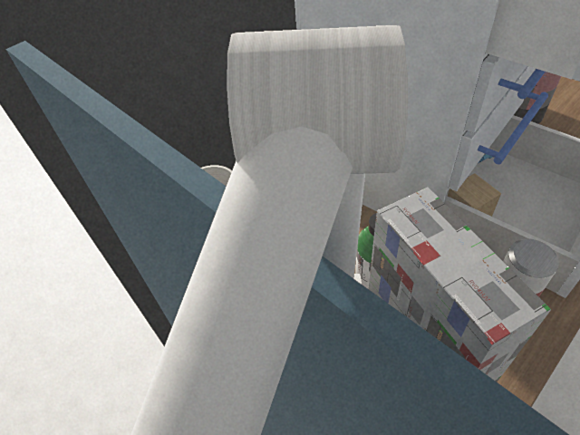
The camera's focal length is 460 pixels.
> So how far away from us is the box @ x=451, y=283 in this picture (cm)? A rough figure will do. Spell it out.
Thirty-nine centimetres.
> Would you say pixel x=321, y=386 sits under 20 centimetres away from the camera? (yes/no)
No.
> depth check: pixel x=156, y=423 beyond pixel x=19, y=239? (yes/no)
No.
